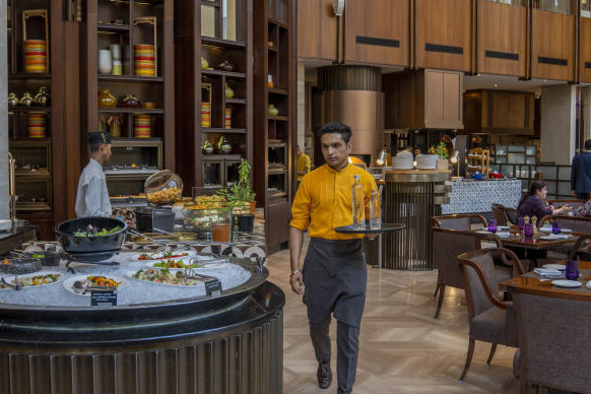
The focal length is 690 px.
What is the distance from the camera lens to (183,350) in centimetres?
220

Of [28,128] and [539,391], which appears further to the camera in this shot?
[28,128]

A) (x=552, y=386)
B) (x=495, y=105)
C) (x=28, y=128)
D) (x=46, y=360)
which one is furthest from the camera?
(x=495, y=105)

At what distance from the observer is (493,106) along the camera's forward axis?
1740cm

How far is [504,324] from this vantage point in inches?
157

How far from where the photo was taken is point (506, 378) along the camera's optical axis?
4.39 metres

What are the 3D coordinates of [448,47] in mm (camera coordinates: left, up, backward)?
(-2728, 2671, -12474)

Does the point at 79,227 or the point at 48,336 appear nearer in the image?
the point at 48,336

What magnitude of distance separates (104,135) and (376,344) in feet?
8.42

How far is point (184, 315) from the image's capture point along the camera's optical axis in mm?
2281

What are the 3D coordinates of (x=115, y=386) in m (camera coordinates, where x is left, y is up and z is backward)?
(0.56, -0.58, -2.12)

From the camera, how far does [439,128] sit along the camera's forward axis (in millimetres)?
12768

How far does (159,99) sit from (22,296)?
5777 millimetres

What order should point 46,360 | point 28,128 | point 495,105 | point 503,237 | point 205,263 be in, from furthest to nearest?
point 495,105 > point 28,128 > point 503,237 > point 205,263 > point 46,360

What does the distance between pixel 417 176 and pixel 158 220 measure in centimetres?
516

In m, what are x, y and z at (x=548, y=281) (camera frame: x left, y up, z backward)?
(-1.35, -0.45, -3.71)

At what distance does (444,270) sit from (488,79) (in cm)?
939

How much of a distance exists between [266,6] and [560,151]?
9184 millimetres

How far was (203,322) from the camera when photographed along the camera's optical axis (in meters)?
2.30

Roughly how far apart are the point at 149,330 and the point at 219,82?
6.61 meters

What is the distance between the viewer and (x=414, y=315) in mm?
6119

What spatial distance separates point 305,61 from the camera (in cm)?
1133

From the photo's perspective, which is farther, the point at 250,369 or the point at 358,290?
the point at 358,290
